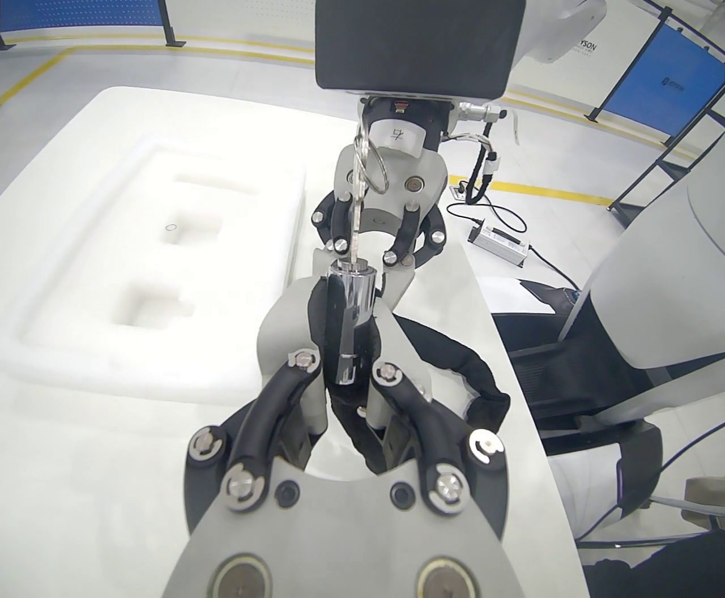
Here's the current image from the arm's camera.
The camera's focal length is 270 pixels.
<question>How far from the camera would you say the chrome lock cylinder located at x=349, y=324 is, in centimeters?</question>
<answer>The chrome lock cylinder located at x=349, y=324 sits about 10.6 cm away.</answer>
<question>Which sits in front relative to the camera, point x=576, y=83 or point x=323, y=466?</question>
<answer>It looks like point x=323, y=466 is nearer.</answer>
<question>Which lies at a shorter distance from the camera: point x=576, y=348 or point x=219, y=92?</question>
<answer>Pretty sure it's point x=576, y=348.</answer>
